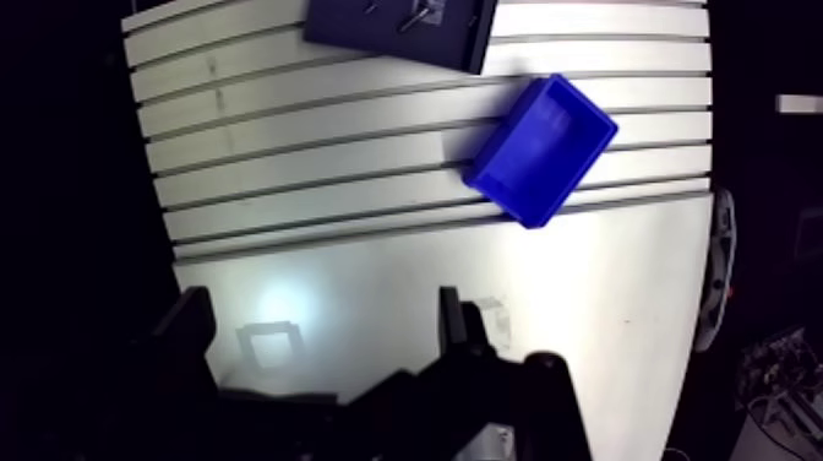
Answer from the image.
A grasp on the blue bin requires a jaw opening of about 4.4 in.
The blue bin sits 22.5 in from the camera.
